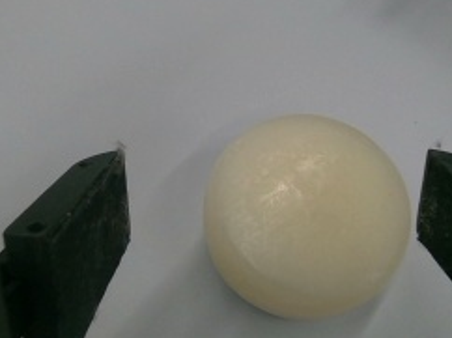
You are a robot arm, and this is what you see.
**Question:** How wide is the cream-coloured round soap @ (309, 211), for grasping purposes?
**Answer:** Best guess: 6.6cm.

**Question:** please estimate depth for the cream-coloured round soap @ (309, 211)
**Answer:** That's 12.2cm.

